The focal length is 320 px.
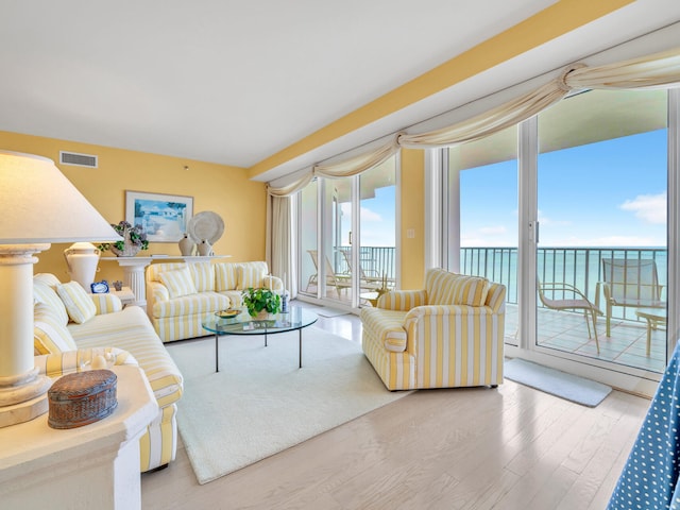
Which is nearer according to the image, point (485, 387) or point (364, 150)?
point (485, 387)

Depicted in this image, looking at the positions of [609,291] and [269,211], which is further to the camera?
[269,211]

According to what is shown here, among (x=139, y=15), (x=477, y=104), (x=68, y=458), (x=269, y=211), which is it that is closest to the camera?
(x=68, y=458)

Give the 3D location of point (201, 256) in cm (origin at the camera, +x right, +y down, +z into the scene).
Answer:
(-231, 3, 526)

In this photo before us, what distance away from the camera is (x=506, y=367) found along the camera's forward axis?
272 centimetres

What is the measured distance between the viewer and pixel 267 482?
1.44 m

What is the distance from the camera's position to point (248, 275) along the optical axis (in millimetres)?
4500

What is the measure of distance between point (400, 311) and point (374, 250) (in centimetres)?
204

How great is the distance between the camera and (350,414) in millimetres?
1990

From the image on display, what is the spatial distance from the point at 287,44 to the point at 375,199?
2.54 meters

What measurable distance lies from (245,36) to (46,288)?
2327 mm

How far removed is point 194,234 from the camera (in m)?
5.50

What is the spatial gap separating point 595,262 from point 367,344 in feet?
6.62

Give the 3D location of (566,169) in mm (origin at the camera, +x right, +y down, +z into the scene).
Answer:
(1937, -730, 2697)

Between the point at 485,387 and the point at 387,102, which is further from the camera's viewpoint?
the point at 387,102

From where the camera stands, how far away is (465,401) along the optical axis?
2.18 metres

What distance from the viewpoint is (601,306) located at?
262cm

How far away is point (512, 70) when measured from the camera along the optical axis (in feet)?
8.16

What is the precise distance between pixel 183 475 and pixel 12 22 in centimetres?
313

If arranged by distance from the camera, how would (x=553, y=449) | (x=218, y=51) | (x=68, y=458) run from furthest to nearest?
(x=218, y=51)
(x=553, y=449)
(x=68, y=458)

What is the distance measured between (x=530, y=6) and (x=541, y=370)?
8.78 ft

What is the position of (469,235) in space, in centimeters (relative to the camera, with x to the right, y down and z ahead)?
(140, -21, 343)

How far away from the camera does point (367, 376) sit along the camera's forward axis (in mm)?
2555
